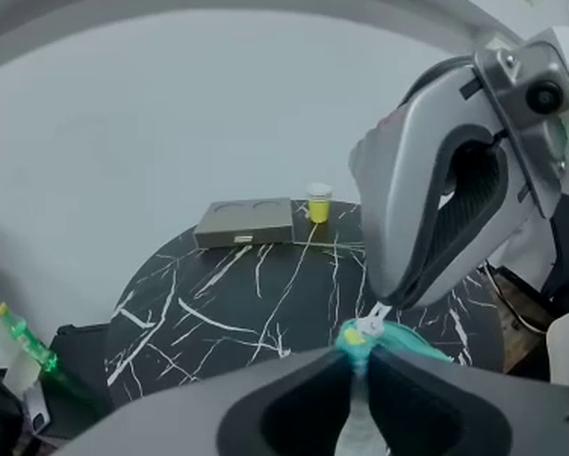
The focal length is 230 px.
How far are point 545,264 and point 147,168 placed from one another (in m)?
2.077

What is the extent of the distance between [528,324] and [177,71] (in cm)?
202.4

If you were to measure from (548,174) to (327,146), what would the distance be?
0.700 m

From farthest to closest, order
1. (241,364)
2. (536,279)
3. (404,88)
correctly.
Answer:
(536,279) > (404,88) > (241,364)

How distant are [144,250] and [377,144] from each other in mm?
864

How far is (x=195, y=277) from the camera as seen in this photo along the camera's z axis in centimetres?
48.9

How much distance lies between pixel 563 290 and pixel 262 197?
1591 mm

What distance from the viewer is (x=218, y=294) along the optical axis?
0.441 metres

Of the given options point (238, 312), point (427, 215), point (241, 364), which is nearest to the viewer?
point (427, 215)

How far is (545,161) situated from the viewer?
66 millimetres

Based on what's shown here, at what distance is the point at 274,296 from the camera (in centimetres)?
42.5

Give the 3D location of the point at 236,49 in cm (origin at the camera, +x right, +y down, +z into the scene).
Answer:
(-15.7, -48.4, 56.3)

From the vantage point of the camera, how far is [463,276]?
0.082 metres

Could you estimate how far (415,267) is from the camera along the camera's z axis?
0.079 metres

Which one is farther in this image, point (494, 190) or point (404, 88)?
point (404, 88)

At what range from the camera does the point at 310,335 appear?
0.340 m

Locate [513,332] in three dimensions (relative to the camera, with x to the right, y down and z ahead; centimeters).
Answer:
(128.0, 62.2, 80.8)

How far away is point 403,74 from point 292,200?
1.968 feet

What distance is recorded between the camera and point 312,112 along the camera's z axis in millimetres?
674

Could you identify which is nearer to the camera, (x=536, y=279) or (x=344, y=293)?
(x=344, y=293)

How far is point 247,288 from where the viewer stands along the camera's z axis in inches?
17.69

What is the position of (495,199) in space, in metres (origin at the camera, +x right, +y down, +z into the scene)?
(0.099, -0.016, 0.079)

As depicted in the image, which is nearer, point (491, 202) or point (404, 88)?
point (491, 202)
